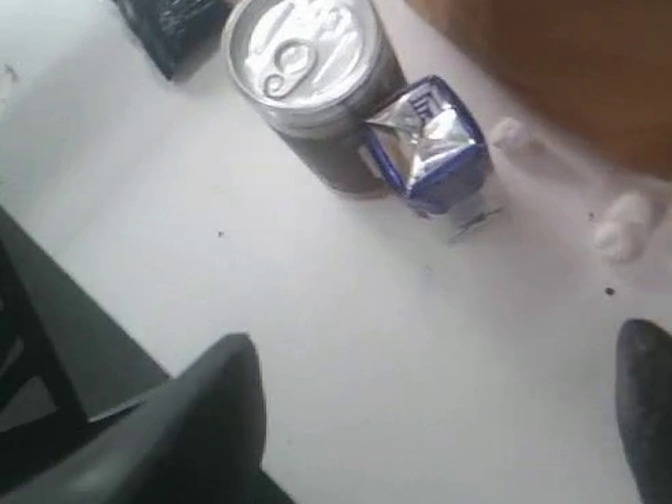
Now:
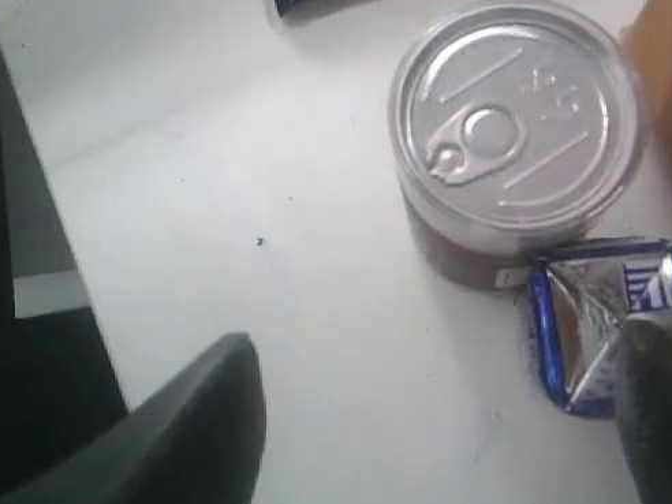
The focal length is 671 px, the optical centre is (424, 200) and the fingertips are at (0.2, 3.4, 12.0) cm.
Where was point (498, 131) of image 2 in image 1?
[297, 55]
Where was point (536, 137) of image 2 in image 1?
[321, 46]
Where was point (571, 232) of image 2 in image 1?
[370, 92]
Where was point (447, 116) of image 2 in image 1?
[264, 61]
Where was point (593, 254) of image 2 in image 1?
[390, 103]
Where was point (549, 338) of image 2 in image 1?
[390, 166]
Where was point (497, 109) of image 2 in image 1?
[291, 43]
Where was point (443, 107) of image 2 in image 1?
[259, 58]
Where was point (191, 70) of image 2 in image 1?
[124, 143]
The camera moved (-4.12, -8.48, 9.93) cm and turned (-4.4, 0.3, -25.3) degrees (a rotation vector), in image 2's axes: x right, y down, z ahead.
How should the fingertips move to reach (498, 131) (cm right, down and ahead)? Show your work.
In image 1: (297, 55)
Lens distortion: small
Corrected for the turn = (297, 55) rotated by (4.4, -0.3, 25.3) degrees = (378, -41)
Shift in y = -41 - 131 = -172 px
Pixels from centre = -41 - 200 = -241 px
Depth = (focal length * move down - pixels from centre * move ahead) / shift = (671 * (-8.48) - (-241) * 9.93) / (-172) = (-5690.08 - (-2393.13)) / (-172) = -3296.95 / (-172) = 19.2 cm
Right of the camera = (x - centre x) * depth / focal length = (498 - 424) * 19.2 / 671 = 2.1 cm
Down from the camera = (y - centre y) * depth / focal length = (131 - 200) * 19.2 / 671 = -2.0 cm
From the fingertips = (right, down, depth) - fingertips = (2.1, -2.0, 19.2) - (0.2, 3.4, 12.0) = (1.9, -5.4, 7.2) cm
Between the fingers? no
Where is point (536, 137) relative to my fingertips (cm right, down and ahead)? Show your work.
In image 1: (321, 46)
Lens distortion: small
Corrected for the turn = (321, 46) rotated by (4.4, -0.3, 25.3) degrees = (404, -39)
Shift in y = -39 - 137 = -176 px
Pixels from centre = -39 - 200 = -239 px
Depth = (focal length * move down - pixels from centre * move ahead) / shift = (671 * (-8.48) - (-239) * 9.93) / (-176) = (-5690.08 - (-2373.27)) / (-176) = -3316.81 / (-176) = 18.8 cm
Right of the camera = (x - centre x) * depth / focal length = (536 - 424) * 18.8 / 671 = 3.1 cm
Down from the camera = (y - centre y) * depth / focal length = (137 - 200) * 18.8 / 671 = -1.8 cm
From the fingertips = (right, down, depth) - fingertips = (3.1, -1.8, 18.8) - (0.2, 3.4, 12.0) = (2.9, -5.2, 6.8) cm
Between the fingers? no
